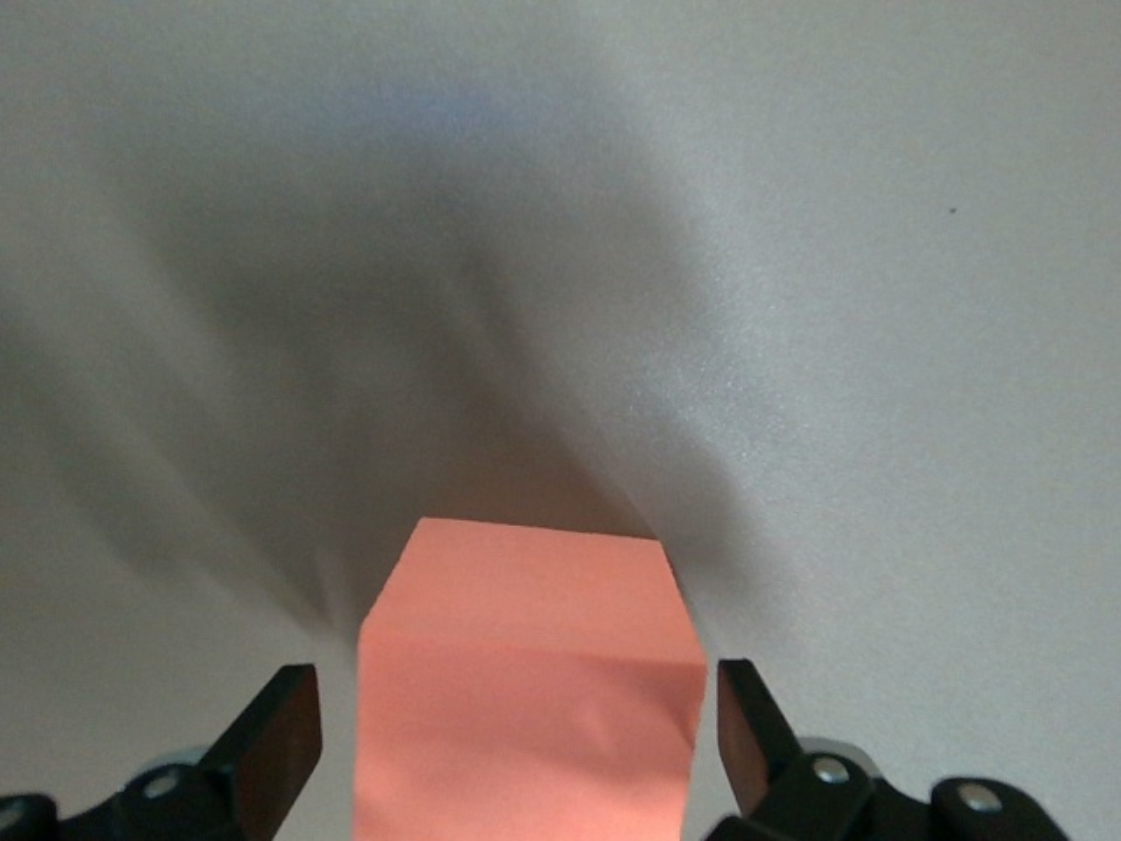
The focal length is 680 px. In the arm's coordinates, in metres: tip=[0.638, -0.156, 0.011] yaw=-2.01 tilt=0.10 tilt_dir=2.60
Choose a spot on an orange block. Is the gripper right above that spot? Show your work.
Orange block: at (522, 649)
Where the gripper would land: (520, 670)
Offset right in the image ≈ 0.004 m
Offset up in the image ≈ 0.032 m
Image right, in the arm's axes = (cos(yaw), sin(yaw)) = (cos(-2.01), sin(-2.01)) = (-0.425, -0.905)
Image up, in the arm's axes = (-sin(yaw), cos(yaw)) = (0.905, -0.425)
Move = offset right * image right + offset up * image up = 0.004 * (-0.425, -0.905) + 0.032 * (0.905, -0.425) = (0.027, -0.017) m
Target = tip + move = (0.638, -0.156) + (0.027, -0.017) = (0.665, -0.173) m
Distance to move = sqrt(0.027^2 + (-0.017)^2) = 0.032 m
Lined up (within 0.02 m)? 0.032 >= 0.02, so no
